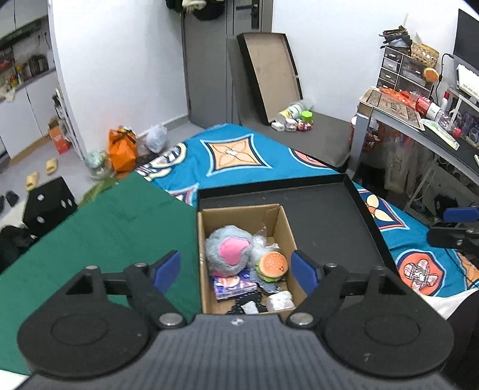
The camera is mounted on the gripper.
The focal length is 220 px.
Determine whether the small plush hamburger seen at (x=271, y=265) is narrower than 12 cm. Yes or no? yes
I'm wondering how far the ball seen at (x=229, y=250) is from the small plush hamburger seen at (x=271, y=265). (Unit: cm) 7.4 cm
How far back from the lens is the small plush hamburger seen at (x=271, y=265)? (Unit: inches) 13.8 in
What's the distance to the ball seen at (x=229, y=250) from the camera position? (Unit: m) 0.353 m
